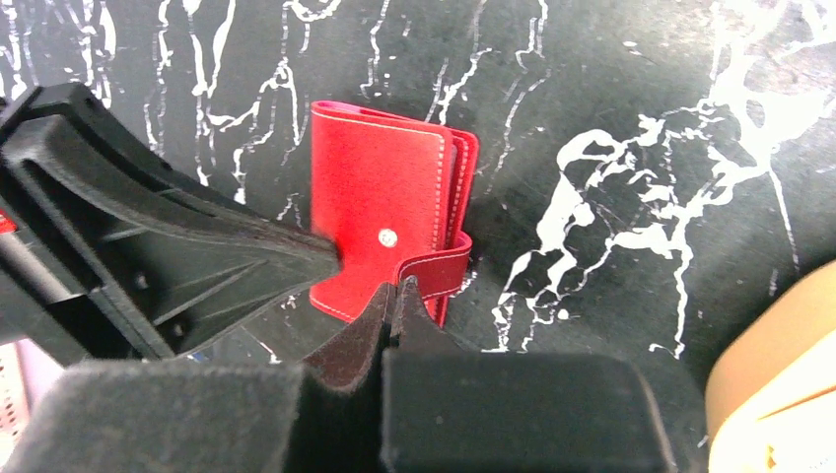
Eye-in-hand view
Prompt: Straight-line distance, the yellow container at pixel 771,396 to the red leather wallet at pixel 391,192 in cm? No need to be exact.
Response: 14 centimetres.

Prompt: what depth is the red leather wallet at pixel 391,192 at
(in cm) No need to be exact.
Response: 18 centimetres.

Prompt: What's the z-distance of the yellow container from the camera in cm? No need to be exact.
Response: 11 centimetres.

